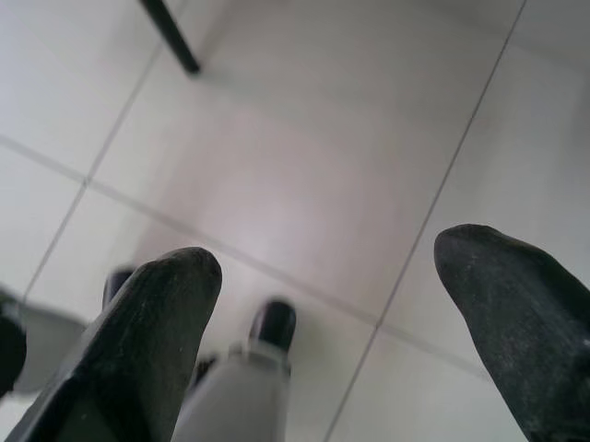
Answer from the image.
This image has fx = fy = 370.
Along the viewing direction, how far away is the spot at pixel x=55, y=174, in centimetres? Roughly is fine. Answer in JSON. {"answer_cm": 66}
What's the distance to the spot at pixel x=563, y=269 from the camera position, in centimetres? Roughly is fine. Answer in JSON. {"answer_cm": 7}
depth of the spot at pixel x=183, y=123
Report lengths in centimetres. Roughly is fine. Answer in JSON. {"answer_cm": 67}
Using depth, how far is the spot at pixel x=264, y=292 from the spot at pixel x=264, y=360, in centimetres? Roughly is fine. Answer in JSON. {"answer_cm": 35}
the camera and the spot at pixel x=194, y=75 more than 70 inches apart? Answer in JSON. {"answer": false}
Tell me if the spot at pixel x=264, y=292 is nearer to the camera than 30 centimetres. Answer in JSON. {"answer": false}
